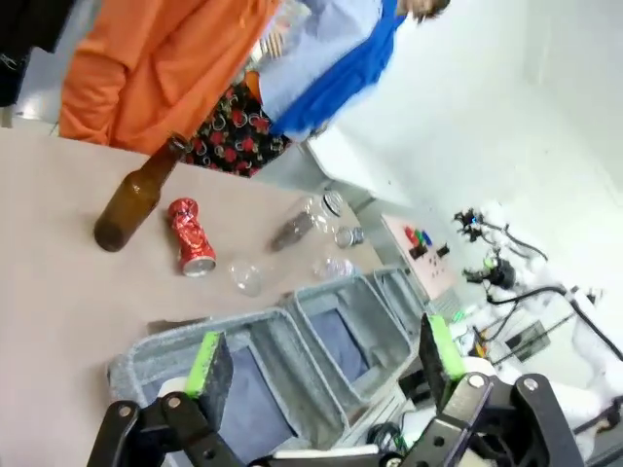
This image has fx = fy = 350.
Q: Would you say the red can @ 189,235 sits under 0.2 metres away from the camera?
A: No
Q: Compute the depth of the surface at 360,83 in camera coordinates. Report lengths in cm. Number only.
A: 116.1
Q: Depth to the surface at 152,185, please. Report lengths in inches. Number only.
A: 14.9
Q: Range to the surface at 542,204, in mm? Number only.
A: 2996
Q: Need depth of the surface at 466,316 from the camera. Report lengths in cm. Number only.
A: 207.3
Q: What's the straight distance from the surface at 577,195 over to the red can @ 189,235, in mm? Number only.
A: 3646
